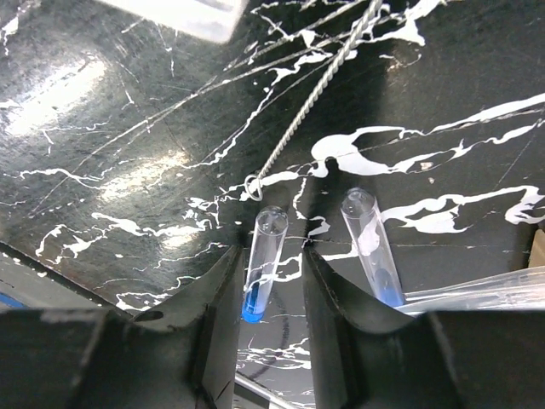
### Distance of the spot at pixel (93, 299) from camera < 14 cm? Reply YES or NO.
NO

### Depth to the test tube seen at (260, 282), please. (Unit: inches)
The depth is 6.6 in.

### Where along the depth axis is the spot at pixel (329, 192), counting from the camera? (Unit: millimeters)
Roughly 120 mm from the viewpoint.

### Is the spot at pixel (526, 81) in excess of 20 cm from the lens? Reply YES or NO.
NO

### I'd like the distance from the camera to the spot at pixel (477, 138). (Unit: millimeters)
Roughly 96 mm from the viewpoint.

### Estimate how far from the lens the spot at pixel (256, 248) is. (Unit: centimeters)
About 14.6 cm.

